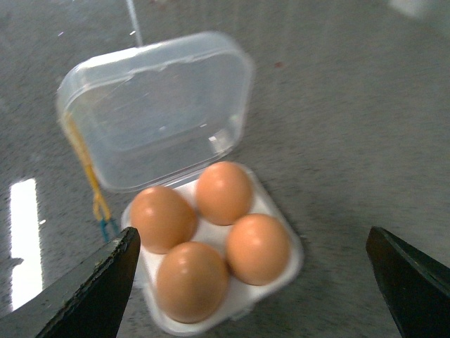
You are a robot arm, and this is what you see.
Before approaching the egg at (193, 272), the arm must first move 0.03 metres left and 0.05 metres down.
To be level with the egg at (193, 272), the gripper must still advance 0.03 metres.
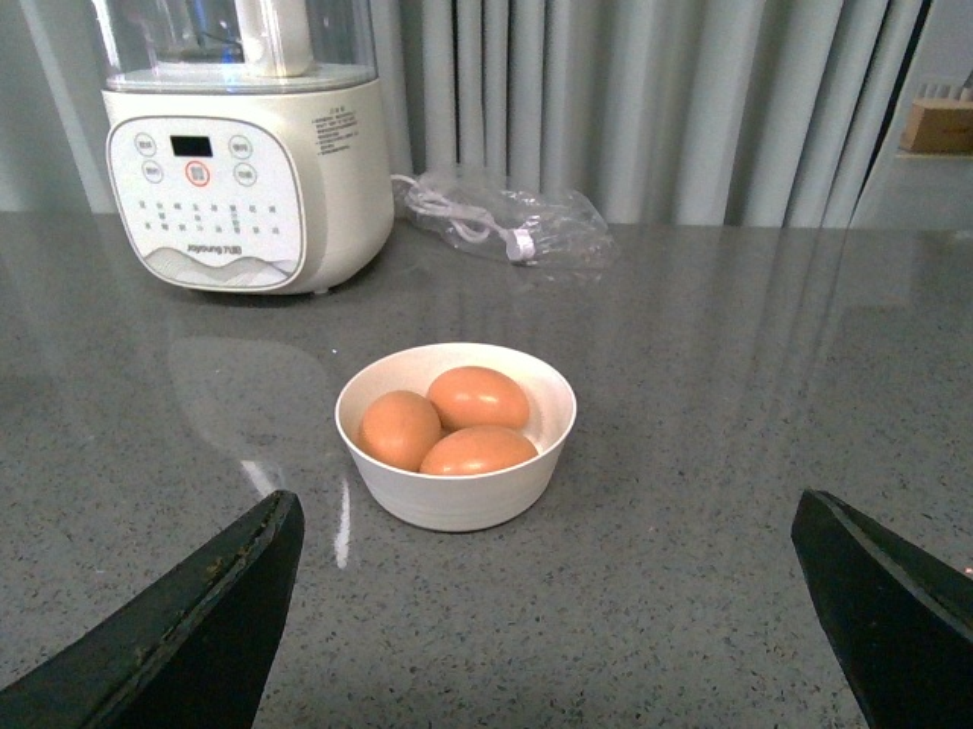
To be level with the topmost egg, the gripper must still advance 0.20 metres.
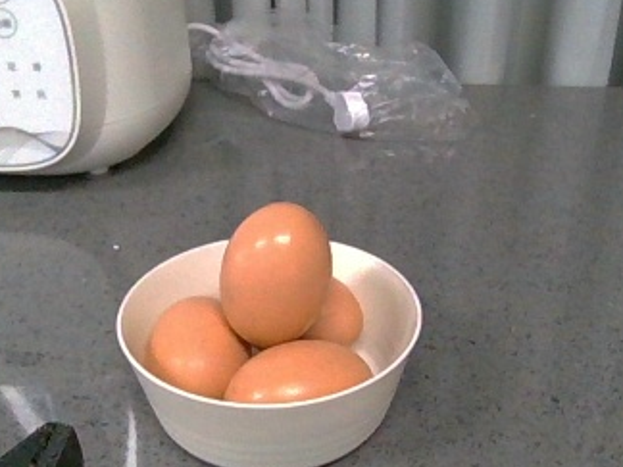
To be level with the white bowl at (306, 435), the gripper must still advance 0.13 metres.
